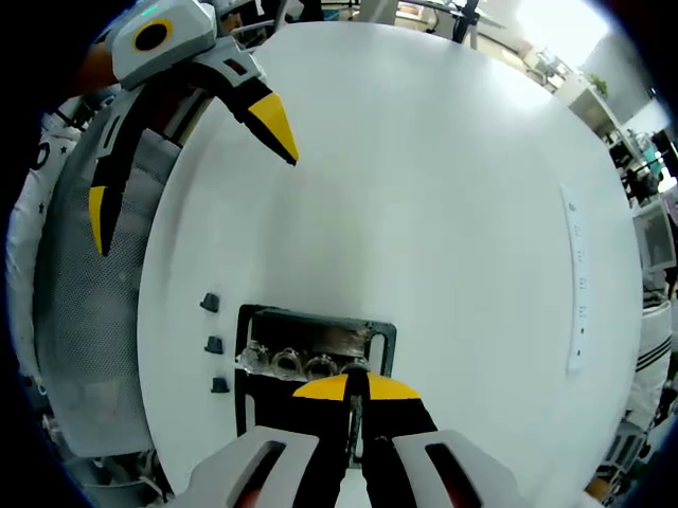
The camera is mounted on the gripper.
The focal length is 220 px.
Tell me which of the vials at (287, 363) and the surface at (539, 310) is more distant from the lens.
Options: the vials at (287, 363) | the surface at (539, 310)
the surface at (539, 310)
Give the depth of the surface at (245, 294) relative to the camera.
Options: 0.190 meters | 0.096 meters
0.190 meters
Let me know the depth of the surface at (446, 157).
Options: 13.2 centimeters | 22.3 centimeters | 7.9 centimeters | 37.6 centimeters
22.3 centimeters
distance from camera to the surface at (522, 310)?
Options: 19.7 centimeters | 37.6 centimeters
19.7 centimeters
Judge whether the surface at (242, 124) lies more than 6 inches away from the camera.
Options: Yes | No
Yes
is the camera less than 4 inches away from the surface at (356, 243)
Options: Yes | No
No
